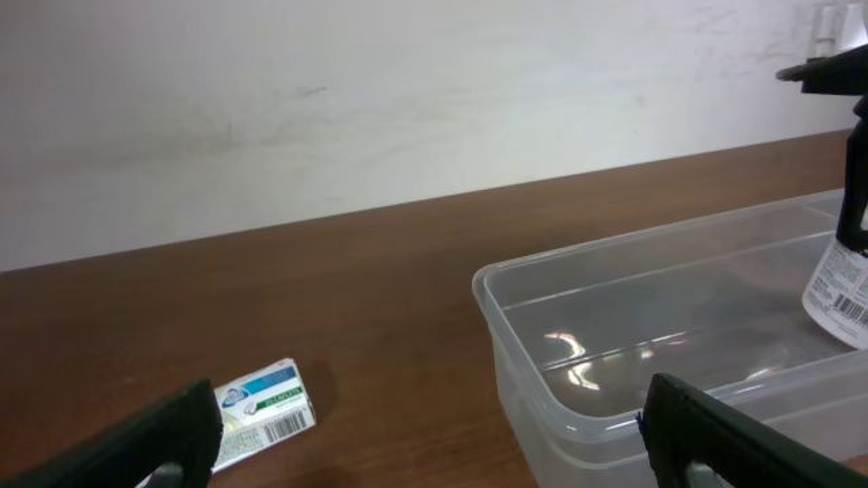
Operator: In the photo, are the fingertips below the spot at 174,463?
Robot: no
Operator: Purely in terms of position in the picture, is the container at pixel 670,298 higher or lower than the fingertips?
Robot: higher
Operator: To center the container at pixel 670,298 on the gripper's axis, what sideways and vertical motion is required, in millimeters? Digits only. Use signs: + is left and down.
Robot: (-174, 106)
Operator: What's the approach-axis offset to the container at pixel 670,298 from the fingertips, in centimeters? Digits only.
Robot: 20.3
